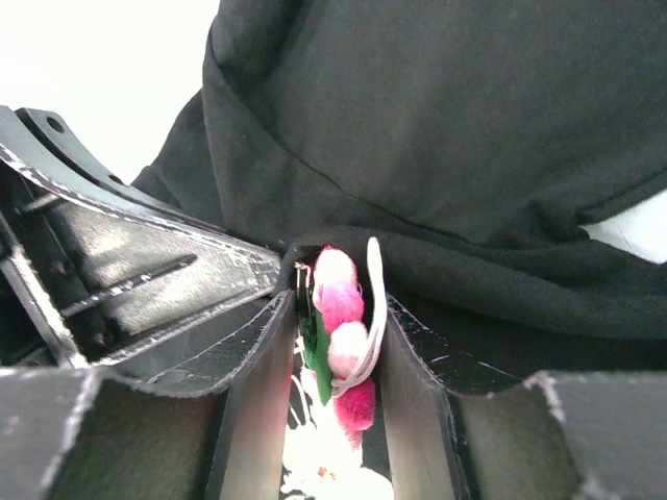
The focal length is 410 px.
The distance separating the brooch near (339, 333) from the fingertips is 0.02 m.
